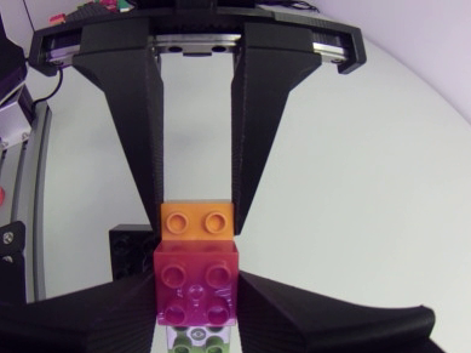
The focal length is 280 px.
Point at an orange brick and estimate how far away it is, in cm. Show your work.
Position in the image: (195, 220)
Opposite edges: (161, 220), (233, 220)
Size in the image = 233 − 161 = 72 px
Physical size ≈ 2.9 cm
Distance = focal length × physical size ÷ size in the image = 280 × 2.9 ÷ 72 = 11.3 cm
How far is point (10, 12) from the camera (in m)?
1.542
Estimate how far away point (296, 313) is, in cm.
5.3
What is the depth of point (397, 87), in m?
0.452
